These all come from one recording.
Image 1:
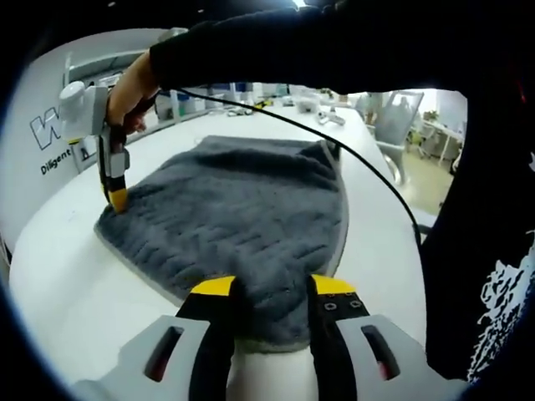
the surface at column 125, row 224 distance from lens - 177 mm
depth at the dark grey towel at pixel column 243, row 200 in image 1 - 207 mm
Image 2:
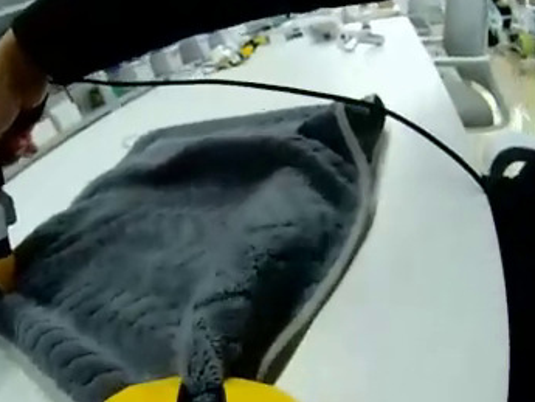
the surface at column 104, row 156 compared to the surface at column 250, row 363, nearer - the surface at column 250, row 363
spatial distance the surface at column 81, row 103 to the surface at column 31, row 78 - 2952 mm
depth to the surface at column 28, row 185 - 653 mm
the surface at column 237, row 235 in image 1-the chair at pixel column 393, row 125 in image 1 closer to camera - the surface at column 237, row 235 in image 1
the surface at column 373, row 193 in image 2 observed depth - 224 mm
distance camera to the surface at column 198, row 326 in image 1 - 61 mm
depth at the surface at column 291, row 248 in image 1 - 143 mm
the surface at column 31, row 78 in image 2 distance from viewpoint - 199 mm
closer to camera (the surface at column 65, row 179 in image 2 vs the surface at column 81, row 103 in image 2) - the surface at column 65, row 179 in image 2
